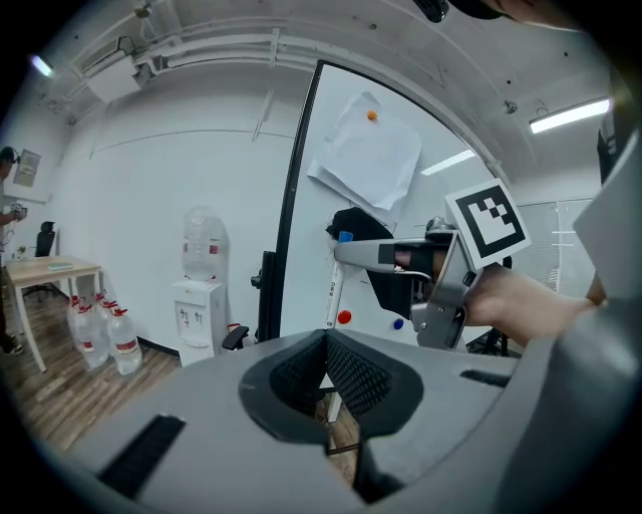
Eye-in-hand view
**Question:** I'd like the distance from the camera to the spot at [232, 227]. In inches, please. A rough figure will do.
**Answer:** 42 inches

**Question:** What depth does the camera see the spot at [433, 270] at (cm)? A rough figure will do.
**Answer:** 12 centimeters

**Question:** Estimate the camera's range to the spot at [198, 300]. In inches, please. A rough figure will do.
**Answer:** 31 inches

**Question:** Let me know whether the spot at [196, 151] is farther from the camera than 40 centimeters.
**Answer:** Yes

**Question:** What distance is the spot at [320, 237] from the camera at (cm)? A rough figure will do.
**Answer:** 28 centimeters

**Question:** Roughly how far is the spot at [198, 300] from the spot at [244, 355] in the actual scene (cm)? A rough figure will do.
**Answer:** 106 centimeters

